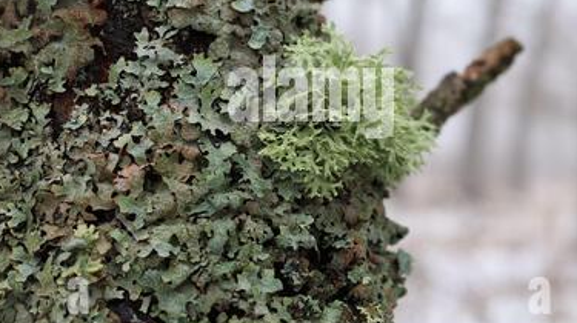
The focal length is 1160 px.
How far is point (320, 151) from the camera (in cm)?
38.1
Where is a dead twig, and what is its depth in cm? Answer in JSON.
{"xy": [468, 82], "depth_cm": 47.3}
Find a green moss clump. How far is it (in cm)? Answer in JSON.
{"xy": [348, 137], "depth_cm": 38.6}
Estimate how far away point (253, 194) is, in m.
0.37
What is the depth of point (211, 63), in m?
0.38
